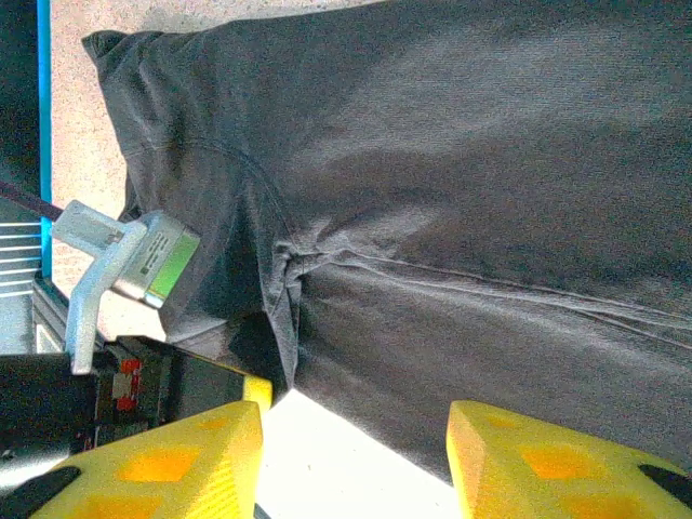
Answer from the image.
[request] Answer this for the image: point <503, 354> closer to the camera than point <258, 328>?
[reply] yes
